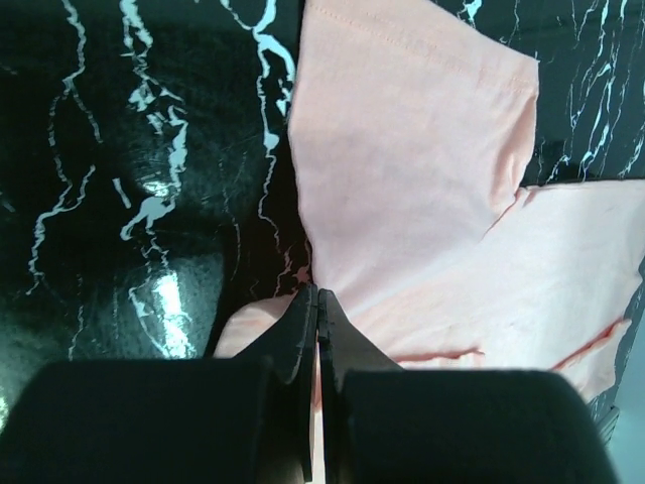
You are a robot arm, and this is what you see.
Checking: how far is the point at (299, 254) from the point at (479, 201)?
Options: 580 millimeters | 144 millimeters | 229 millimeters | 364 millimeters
144 millimeters
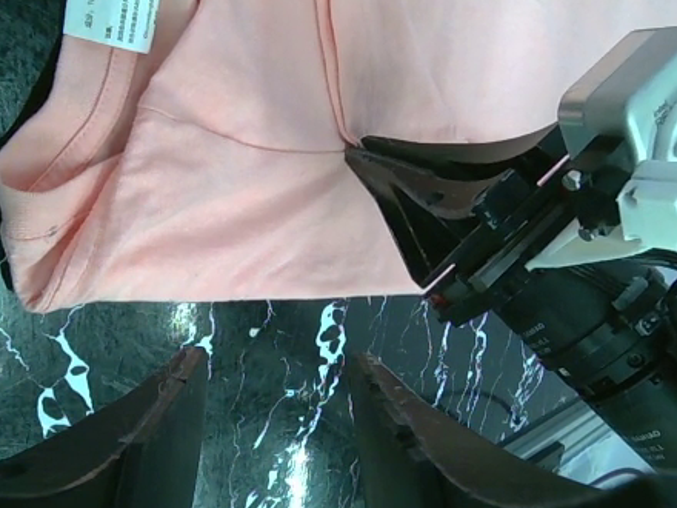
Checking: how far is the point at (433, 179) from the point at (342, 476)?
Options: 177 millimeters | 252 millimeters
252 millimeters
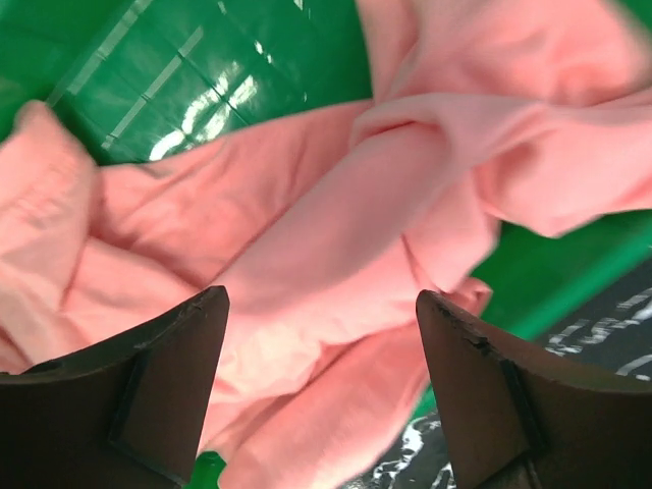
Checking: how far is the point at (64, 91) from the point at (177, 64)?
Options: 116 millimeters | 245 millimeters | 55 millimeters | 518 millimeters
55 millimeters
